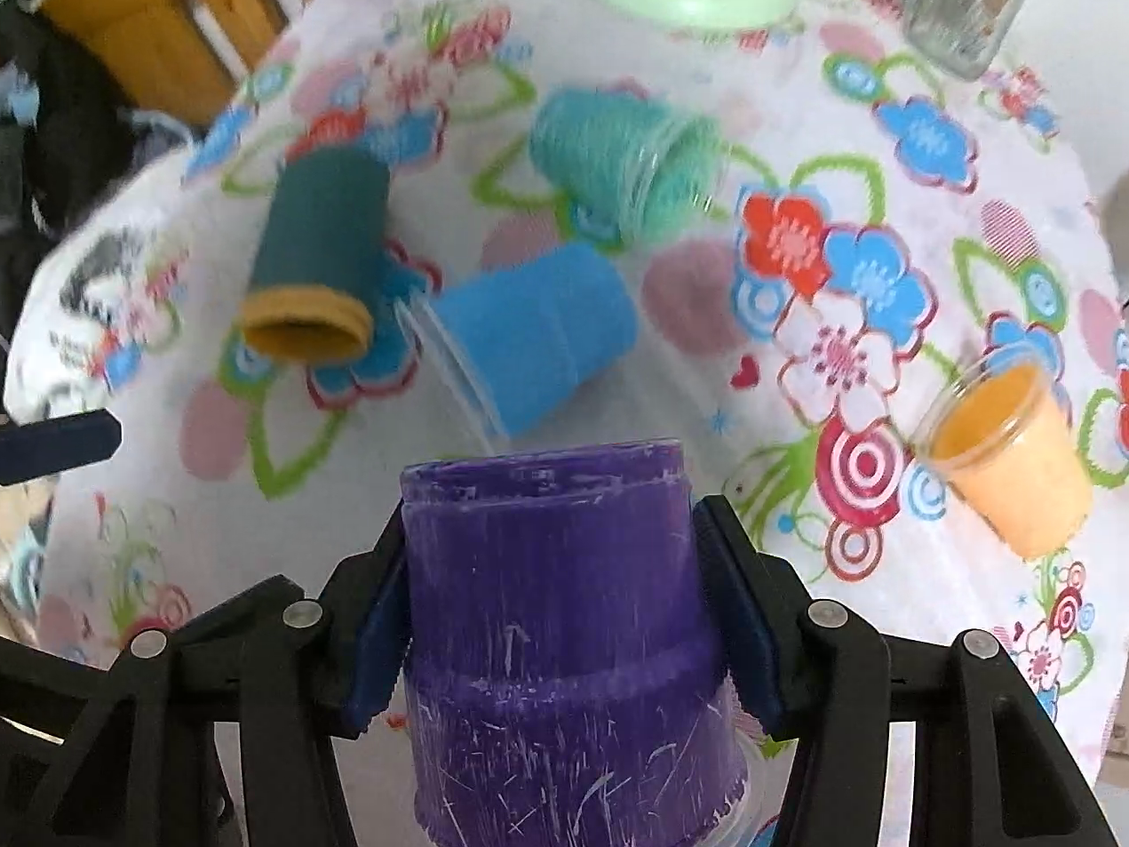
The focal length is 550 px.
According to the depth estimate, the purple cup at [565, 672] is 6.6 cm from the camera.
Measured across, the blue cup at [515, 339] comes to 5.7 cm.
